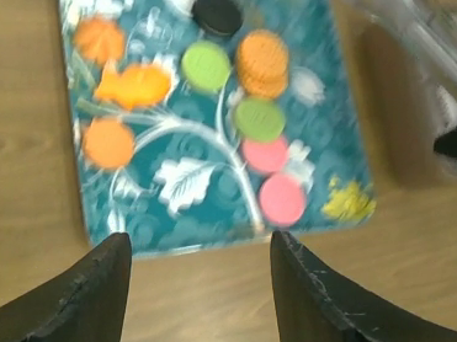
Copying the photo's arrangement of the green cookie located at (205, 59) and the orange-brown cookie located at (97, 39) onto a shelf, which side would the green cookie located at (205, 59) occupy, right or left? right
Which half of the frame is the worse place to drop a tool that must not touch the orange-brown cookie located at (97, 39), right or left? left
